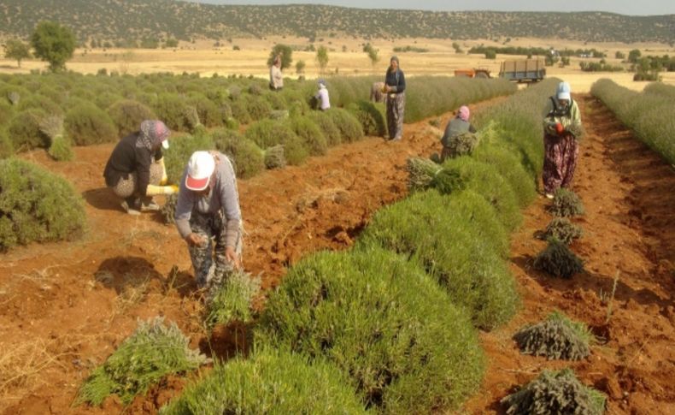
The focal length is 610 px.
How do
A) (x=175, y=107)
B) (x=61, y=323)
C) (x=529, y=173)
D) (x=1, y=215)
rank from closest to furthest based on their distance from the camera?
(x=61, y=323)
(x=1, y=215)
(x=529, y=173)
(x=175, y=107)

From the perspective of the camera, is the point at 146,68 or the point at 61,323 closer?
the point at 61,323

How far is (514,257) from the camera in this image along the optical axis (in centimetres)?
686

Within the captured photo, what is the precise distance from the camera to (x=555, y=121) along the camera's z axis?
356 inches

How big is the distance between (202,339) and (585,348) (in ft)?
9.52

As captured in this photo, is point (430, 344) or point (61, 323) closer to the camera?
point (430, 344)

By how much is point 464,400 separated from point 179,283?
3009mm

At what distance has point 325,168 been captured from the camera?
1125 centimetres

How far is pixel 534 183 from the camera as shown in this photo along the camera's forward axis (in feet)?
31.5

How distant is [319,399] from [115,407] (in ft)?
5.58

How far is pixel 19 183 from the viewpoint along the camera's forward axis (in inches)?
246

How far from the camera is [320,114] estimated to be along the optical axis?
1400 cm

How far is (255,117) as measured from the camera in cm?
1728

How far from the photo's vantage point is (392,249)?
4875 millimetres

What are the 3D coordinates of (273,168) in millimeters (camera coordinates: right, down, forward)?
(-1126, -695, 10852)

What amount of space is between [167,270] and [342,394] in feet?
12.4

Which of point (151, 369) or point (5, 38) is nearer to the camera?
point (151, 369)

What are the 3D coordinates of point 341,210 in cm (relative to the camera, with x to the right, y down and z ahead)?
(5, 5, 827)

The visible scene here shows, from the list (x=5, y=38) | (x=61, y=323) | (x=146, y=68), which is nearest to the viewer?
(x=61, y=323)

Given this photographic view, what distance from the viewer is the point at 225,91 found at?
1788 cm

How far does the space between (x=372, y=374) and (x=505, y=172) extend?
5.49 meters

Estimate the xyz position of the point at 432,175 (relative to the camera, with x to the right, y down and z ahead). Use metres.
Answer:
(1.08, -0.36, 6.98)

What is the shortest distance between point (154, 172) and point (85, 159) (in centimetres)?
365
